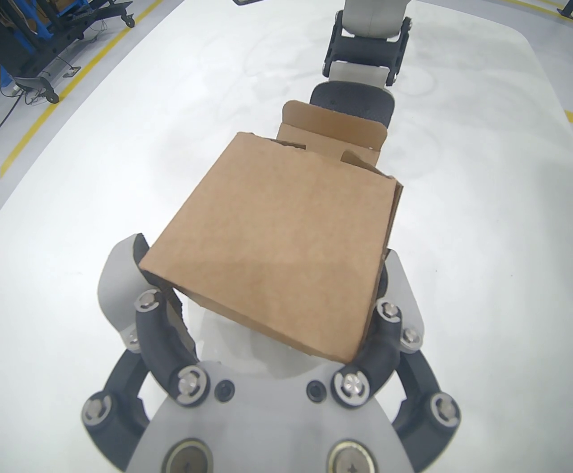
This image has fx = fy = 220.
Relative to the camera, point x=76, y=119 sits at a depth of 23.9cm.
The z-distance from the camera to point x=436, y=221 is 17.3cm.
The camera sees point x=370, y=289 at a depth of 7.9cm.
